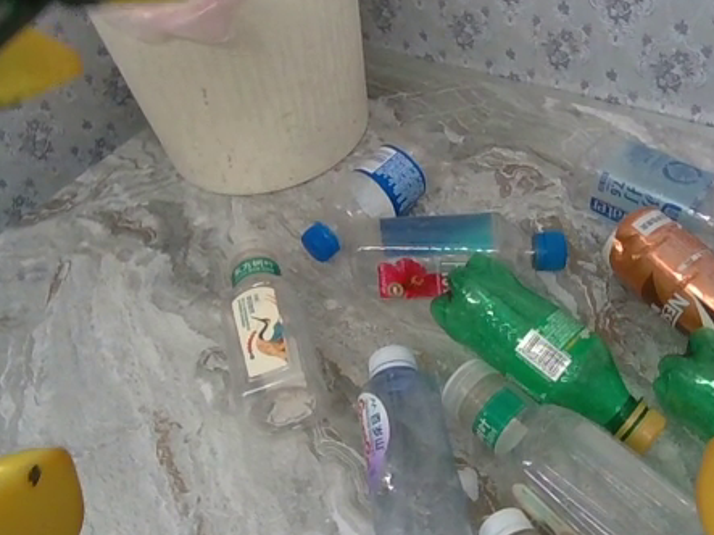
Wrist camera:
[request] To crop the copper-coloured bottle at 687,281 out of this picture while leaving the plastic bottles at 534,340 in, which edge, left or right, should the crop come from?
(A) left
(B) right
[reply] B
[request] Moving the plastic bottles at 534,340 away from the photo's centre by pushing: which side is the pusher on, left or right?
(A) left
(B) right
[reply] A
